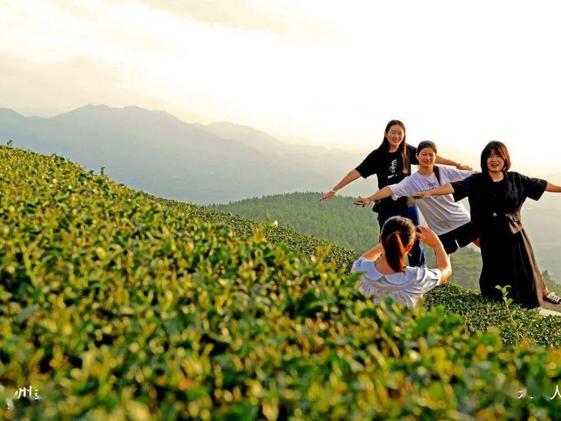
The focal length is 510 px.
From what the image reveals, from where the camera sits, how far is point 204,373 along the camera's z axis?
231 cm

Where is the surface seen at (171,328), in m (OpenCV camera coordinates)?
(-0.56, 0.61, 2.63)

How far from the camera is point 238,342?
8.40 feet

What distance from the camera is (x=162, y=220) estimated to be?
4706 mm

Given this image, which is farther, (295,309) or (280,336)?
(295,309)

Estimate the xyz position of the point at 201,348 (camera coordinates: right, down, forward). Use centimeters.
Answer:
(-41, 71, 262)

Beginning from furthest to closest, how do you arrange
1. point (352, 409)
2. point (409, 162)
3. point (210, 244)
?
point (409, 162) → point (210, 244) → point (352, 409)

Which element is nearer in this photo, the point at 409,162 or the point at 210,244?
the point at 210,244

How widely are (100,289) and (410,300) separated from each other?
10.2 feet

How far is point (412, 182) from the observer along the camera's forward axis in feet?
27.4

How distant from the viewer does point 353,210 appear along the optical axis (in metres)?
45.4

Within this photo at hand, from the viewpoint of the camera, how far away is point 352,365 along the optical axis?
7.98ft

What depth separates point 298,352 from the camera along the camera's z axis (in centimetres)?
258

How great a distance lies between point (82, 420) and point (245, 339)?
0.91 meters

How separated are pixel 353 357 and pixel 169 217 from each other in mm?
2711

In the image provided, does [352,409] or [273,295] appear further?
[273,295]

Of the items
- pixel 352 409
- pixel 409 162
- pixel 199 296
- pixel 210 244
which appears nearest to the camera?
pixel 352 409

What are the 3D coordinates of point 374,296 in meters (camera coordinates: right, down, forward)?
(0.67, 0.61, 3.64)

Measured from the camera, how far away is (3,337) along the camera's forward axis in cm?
253

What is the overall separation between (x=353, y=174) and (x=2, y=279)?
22.6 ft

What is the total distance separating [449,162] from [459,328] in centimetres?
650

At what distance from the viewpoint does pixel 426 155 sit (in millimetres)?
8313

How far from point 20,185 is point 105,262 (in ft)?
8.73
